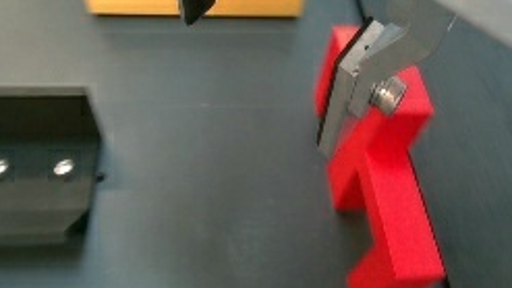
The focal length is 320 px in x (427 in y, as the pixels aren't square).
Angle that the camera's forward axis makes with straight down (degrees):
34 deg
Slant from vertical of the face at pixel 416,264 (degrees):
89 deg
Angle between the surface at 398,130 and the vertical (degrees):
3 deg
